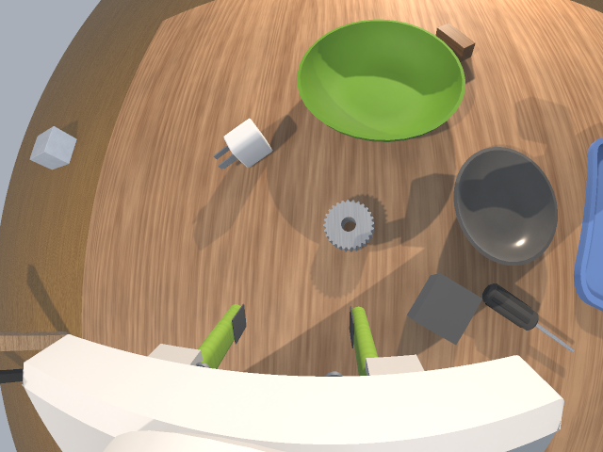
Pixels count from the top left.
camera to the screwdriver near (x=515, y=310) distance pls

16.4 cm

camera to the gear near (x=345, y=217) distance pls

21.6 cm

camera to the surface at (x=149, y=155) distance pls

31.1 cm

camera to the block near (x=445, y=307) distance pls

16.5 cm

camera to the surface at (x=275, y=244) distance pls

24.3 cm

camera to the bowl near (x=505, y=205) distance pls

19.5 cm

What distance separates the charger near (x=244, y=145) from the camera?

23.2 cm

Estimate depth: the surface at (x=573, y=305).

16.1 cm

